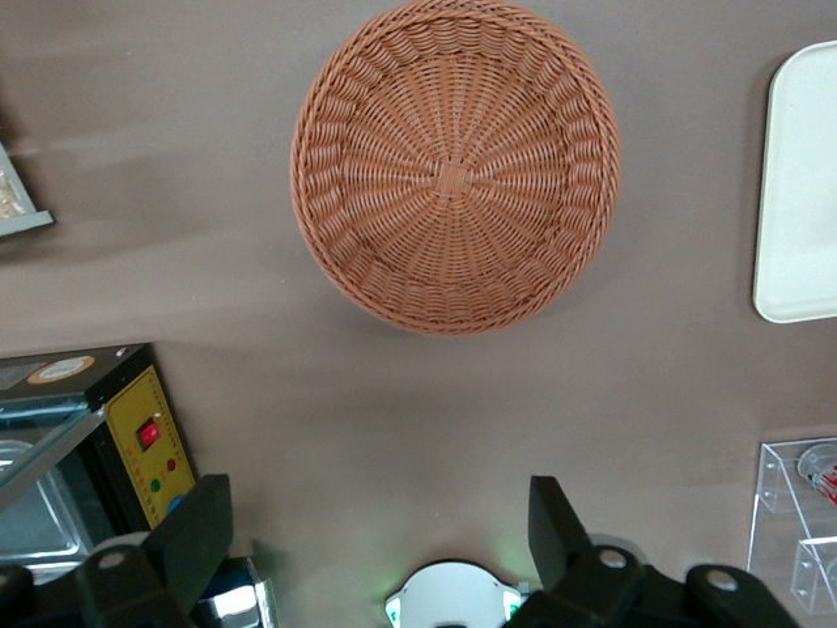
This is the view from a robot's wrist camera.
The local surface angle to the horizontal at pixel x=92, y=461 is 26°.
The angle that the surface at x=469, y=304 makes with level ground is 50°.
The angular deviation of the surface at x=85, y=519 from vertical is 77°.
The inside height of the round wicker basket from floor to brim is 1.8 inches.
